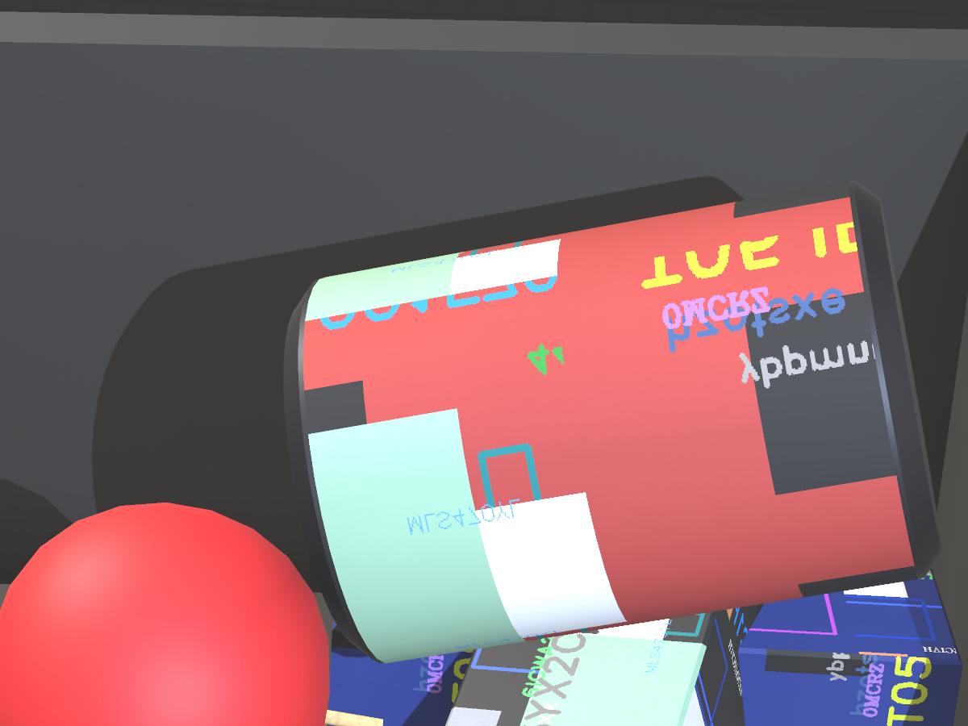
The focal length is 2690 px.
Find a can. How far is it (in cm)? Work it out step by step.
Location: (610, 427)
Edge pixels: (294, 484), (912, 375)
Size in the image = √((912 - 294)² + (484 - 375)²) = 628 px
Physical size ≈ 11.0 cm
Depth = focal length × physical size / size in the image = 2690 × 11.0 / 628 = 47.1 cm
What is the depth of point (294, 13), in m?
2.574
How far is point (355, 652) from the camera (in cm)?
52.9
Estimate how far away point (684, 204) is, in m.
0.598
